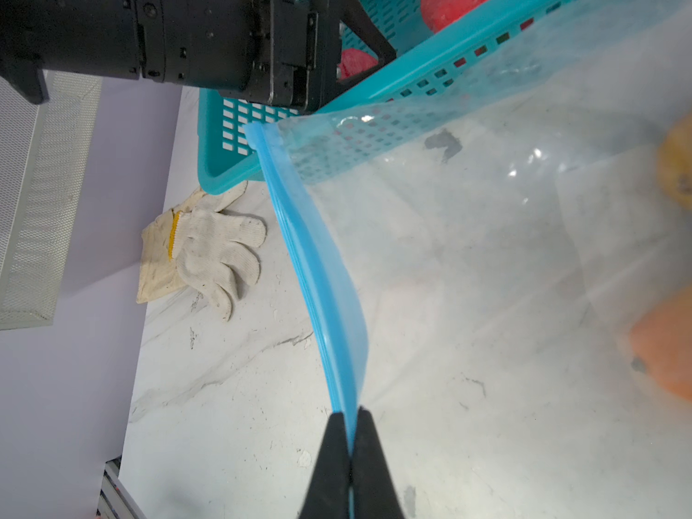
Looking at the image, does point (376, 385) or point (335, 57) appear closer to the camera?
point (335, 57)

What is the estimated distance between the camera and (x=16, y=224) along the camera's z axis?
1.132 ft

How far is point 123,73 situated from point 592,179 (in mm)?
259

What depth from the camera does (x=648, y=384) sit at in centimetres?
15.7

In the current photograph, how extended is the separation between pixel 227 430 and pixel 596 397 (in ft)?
1.140

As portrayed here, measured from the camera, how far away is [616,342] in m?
0.166

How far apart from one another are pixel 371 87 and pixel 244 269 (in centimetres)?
26.8

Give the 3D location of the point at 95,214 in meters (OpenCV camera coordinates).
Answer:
(-0.424, -0.073, 0.527)

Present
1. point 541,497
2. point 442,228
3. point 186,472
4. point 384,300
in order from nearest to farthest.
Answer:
point 541,497 < point 442,228 < point 384,300 < point 186,472

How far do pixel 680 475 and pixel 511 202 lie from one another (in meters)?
0.149

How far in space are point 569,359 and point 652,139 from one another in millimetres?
121

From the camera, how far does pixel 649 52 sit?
6.72 inches

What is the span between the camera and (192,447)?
15.65 inches

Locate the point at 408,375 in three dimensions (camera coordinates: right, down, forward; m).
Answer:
(0.047, 0.081, 0.235)

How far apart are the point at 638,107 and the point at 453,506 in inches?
9.81

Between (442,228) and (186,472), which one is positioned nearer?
(442,228)

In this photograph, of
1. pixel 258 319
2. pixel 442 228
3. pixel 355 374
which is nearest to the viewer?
pixel 355 374

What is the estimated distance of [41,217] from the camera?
37.2cm

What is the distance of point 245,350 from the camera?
36.0 centimetres

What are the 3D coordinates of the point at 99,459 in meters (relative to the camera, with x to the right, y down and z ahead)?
(-0.427, 0.324, 0.552)

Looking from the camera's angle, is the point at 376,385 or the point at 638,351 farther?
the point at 376,385

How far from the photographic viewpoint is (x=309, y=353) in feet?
0.980

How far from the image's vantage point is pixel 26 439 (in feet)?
1.575
